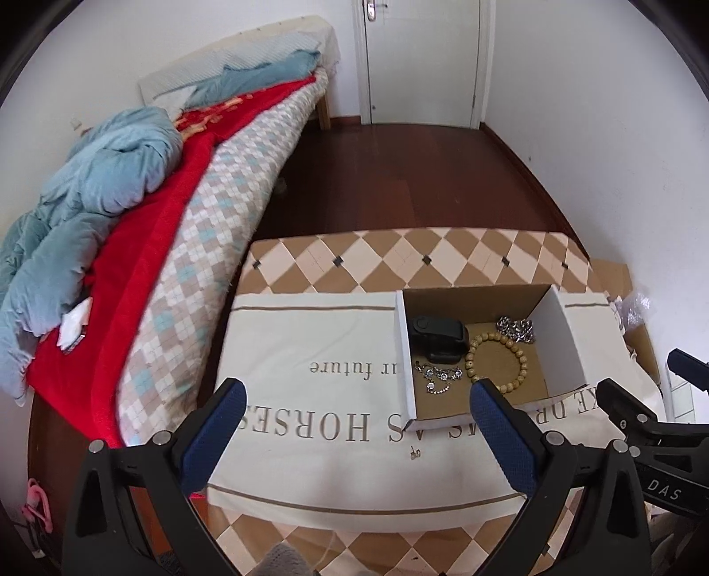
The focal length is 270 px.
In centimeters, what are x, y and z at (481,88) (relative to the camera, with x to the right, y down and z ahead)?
(93.2, -159.1, 141.3)

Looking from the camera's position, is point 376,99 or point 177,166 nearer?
point 177,166

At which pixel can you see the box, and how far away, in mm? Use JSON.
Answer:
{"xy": [565, 345], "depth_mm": 218}

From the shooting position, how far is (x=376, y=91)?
155.0cm

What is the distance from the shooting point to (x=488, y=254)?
1.194 ft

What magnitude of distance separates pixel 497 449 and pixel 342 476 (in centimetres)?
19.5

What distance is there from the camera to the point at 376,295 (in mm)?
336

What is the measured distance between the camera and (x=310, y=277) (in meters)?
0.360

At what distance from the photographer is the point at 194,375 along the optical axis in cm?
32.8

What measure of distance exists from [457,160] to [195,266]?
155.4 centimetres

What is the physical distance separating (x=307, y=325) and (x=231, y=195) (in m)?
0.363

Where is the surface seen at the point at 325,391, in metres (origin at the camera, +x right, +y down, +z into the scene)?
(-0.032, 0.095, 0.272)

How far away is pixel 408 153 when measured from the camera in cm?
145.1

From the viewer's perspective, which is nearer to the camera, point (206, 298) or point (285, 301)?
point (285, 301)

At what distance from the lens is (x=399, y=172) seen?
4.335ft

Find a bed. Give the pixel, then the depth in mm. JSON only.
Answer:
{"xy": [146, 230], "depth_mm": 384}

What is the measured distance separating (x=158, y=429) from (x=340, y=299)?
295 mm

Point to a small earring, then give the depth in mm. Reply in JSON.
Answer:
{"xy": [415, 453], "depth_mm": 229}

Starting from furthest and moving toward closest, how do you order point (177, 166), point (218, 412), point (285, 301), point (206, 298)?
point (177, 166) → point (206, 298) → point (285, 301) → point (218, 412)

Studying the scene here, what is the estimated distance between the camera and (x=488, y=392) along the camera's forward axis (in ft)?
0.307
